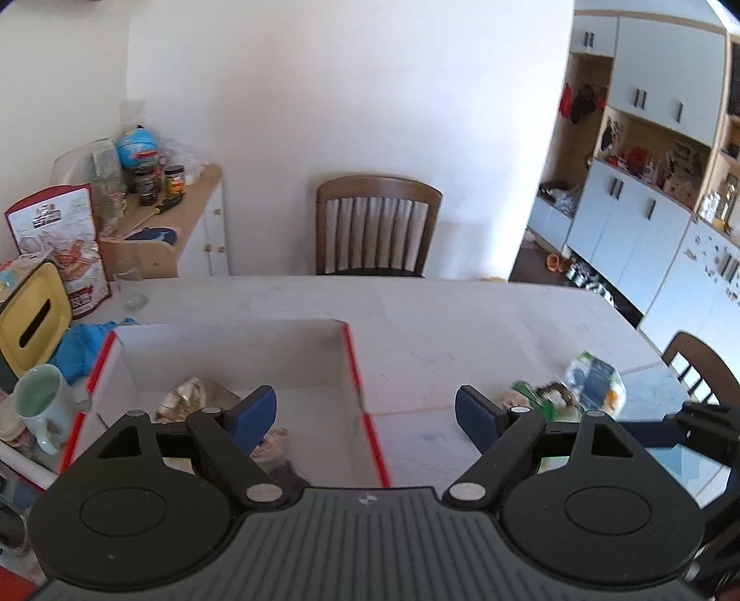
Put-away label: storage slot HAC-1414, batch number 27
Where along the depth axis is the crumpled foil packet at (194,393), counting from the camera?
Answer:
32.2 centimeters.
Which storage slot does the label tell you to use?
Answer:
HAC-1414
What depth would a depth sensor at the camera report for the spot at pixel (589,100)?
Answer:
217.7 centimeters.
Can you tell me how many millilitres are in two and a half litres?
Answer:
2500 millilitres
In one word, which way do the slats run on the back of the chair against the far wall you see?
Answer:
Vertically
Is the blue cloth at (79,347) in excess of 20 centimeters from the lens?
Answer:
Yes.
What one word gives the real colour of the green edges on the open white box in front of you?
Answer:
Red
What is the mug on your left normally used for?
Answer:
Holding drinks
